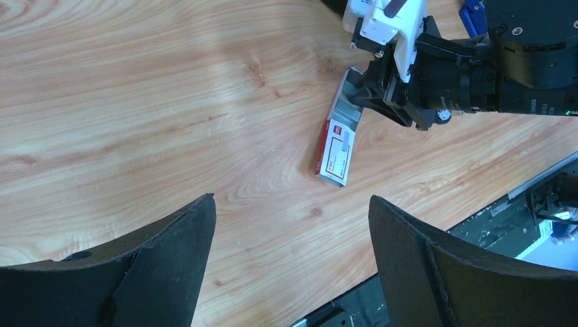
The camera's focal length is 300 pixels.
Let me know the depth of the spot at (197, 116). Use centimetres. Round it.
28 centimetres
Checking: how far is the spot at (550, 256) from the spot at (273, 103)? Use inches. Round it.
25 inches
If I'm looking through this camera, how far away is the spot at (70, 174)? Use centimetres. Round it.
25 centimetres
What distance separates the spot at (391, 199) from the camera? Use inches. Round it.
16 inches
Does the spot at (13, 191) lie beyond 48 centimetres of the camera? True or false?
false
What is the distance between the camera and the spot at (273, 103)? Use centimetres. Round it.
32 centimetres
